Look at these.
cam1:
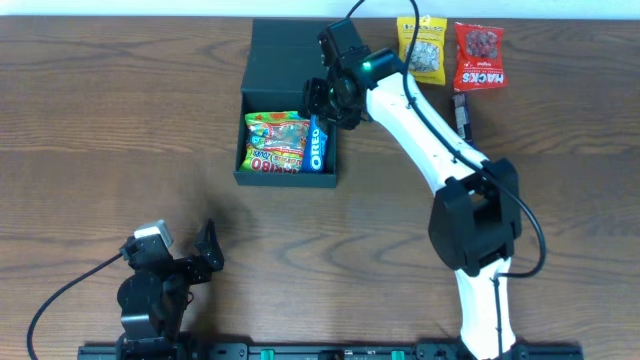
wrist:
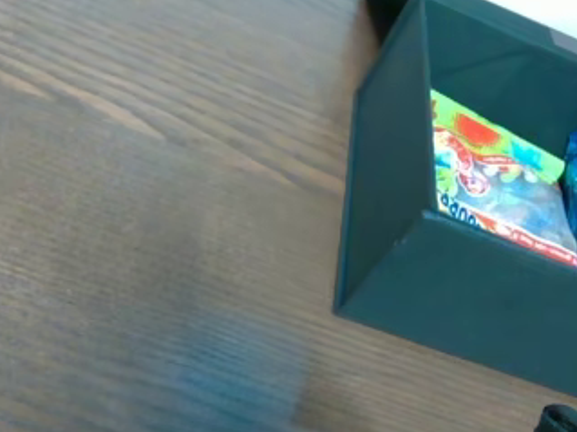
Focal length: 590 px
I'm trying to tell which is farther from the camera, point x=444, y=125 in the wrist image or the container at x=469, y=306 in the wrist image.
Point x=444, y=125 in the wrist image.
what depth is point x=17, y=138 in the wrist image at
26.7 cm.
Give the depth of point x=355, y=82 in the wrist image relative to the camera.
40.6 cm.
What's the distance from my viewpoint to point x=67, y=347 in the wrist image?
21.5 cm.
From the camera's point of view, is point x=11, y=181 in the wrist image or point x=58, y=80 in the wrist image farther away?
Point x=58, y=80 in the wrist image.
